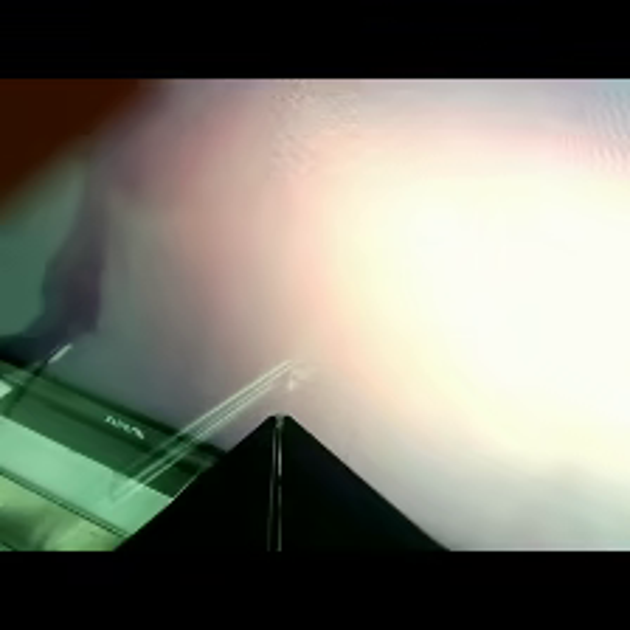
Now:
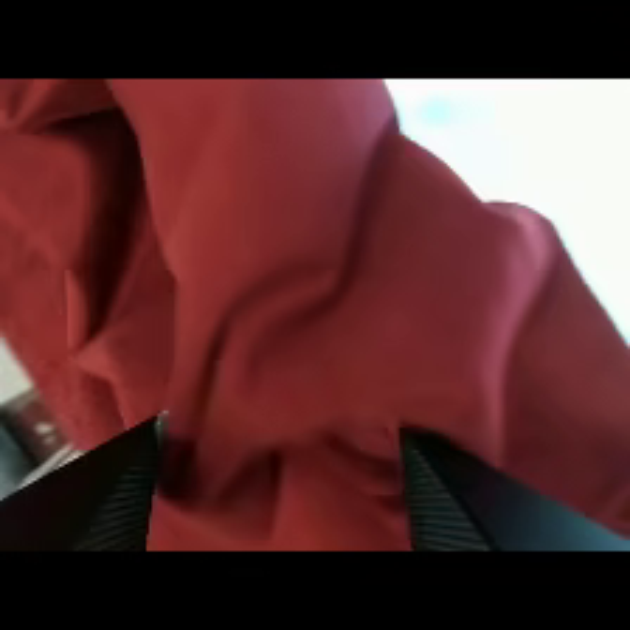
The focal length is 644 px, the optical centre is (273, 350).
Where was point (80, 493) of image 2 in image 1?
on the gripper
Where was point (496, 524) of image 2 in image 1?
on the gripper
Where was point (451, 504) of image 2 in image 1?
on the gripper
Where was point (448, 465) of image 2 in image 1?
on the gripper
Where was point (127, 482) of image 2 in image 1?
on the gripper
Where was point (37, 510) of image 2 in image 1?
on the gripper
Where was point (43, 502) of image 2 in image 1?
on the gripper
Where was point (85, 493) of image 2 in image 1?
on the gripper
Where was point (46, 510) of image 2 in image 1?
on the gripper
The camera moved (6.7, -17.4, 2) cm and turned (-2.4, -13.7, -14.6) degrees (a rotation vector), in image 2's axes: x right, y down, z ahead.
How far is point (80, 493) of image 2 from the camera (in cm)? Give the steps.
Match in image 1: it moves with the camera, so can't triangulate
Depth by eye ≈ 12.2 cm
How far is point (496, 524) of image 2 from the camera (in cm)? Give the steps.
Match in image 1: it moves with the camera, so can't triangulate
Depth by eye ≈ 11.4 cm
